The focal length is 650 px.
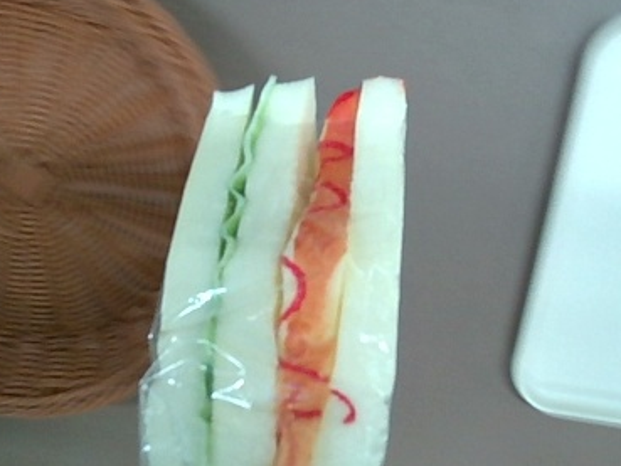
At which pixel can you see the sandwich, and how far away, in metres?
(291, 328), 0.115 metres

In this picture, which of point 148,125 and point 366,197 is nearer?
point 366,197

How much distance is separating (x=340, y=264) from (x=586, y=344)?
0.367m

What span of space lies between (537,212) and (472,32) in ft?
0.399

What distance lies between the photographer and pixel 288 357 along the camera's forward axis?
0.113 meters

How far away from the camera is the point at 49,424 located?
19.29 inches

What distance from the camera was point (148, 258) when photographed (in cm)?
43.9

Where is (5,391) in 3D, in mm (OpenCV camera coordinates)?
(-196, 102, 433)

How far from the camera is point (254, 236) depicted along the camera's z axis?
12.4 cm

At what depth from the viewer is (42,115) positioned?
1.379ft

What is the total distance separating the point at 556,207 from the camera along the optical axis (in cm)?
41.1

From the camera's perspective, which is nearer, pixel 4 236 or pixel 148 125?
pixel 148 125

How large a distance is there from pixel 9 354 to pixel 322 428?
0.400m

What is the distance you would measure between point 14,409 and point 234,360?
37.0 cm

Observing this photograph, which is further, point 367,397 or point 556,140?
point 556,140

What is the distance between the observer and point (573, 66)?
39.1 cm

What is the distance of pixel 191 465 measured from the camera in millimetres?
110

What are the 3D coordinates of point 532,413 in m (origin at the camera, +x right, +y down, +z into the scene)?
(0.157, 0.127, 0.449)
